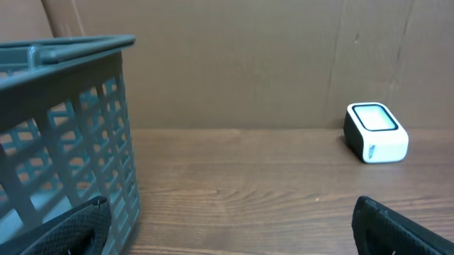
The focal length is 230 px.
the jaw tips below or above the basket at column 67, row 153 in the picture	below
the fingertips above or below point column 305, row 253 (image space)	above
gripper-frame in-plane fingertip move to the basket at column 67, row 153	5 in to the left, then 1 in down
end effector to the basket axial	3 in
